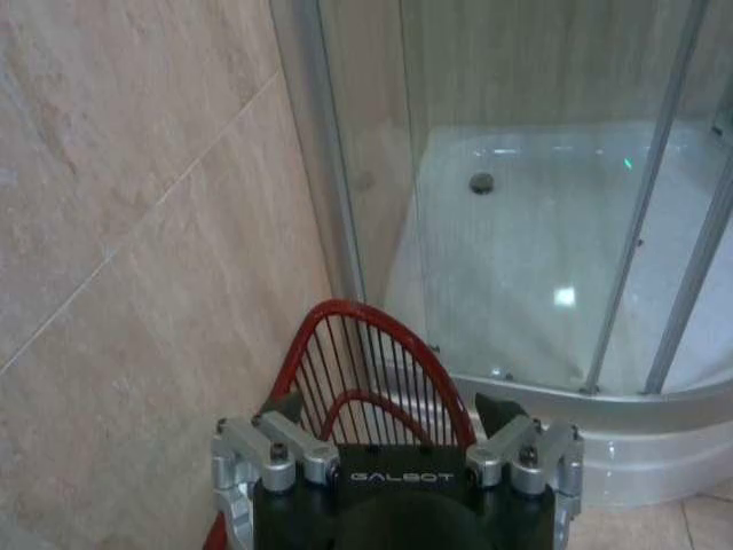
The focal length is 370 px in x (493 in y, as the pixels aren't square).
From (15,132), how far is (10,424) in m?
0.117

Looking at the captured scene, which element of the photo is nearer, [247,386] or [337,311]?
[247,386]

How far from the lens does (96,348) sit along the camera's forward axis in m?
0.242

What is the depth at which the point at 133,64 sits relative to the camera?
0.252 m

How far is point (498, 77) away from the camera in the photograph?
40.5 cm

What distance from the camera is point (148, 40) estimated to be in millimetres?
260

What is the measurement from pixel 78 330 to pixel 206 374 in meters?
0.119

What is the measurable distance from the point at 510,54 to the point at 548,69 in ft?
0.132

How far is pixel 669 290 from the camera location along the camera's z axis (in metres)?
0.483

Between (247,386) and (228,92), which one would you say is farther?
(247,386)

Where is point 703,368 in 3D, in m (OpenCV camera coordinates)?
(0.579, 0.118, 0.648)

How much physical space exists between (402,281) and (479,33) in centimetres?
27.4

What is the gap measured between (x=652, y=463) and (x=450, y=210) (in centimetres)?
50.1

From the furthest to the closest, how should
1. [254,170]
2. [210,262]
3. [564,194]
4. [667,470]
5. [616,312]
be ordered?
[667,470], [616,312], [564,194], [254,170], [210,262]

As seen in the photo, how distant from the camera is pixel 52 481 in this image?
0.223 metres

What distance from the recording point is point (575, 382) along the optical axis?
0.577m

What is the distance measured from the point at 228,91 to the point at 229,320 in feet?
0.523

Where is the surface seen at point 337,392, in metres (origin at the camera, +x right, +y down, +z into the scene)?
(-0.051, 0.127, 0.556)

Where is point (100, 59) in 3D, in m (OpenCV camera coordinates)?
(-0.169, -0.103, 0.231)

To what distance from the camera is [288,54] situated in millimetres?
406

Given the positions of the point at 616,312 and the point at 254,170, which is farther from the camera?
the point at 616,312

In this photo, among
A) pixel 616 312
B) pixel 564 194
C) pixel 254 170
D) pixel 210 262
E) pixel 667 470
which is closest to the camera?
pixel 210 262

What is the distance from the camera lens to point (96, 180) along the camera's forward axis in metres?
0.234
